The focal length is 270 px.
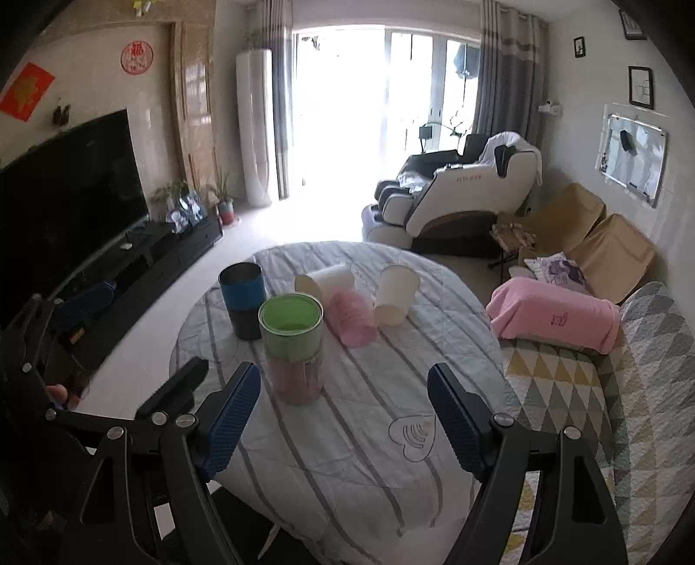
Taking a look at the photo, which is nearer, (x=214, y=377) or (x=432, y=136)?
(x=214, y=377)

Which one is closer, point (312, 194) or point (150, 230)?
point (150, 230)

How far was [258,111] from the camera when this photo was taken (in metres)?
2.016

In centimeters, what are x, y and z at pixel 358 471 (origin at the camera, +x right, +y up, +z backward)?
(1.8, -19.4, -25.4)

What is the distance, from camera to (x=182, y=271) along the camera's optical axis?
1675 mm

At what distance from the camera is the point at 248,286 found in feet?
1.126

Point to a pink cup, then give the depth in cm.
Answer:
[351,318], 37.5 cm

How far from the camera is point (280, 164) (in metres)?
2.563

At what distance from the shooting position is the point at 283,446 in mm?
275

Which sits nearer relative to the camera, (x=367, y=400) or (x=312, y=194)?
(x=367, y=400)

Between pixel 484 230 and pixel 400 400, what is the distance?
6.073 ft

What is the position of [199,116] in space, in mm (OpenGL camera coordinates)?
(-1207, 1533, -1631)

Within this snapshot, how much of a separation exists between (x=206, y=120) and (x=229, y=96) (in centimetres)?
46.9

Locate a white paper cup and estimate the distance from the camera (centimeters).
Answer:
(326, 281), 42.4 centimeters

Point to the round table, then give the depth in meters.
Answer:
(369,456), 0.268 meters

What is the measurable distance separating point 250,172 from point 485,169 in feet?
7.068

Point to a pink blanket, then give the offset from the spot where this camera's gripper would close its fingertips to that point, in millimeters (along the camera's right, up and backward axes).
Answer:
[556, 315], offset (753, -25, -592)

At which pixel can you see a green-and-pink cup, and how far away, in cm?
(294, 348), 25.8 cm

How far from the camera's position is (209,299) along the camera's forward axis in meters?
0.470

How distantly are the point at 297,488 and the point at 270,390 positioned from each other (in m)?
0.138

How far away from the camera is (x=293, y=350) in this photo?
0.259m

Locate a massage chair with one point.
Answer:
(456, 200)

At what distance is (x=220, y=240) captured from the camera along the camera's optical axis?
2066 mm
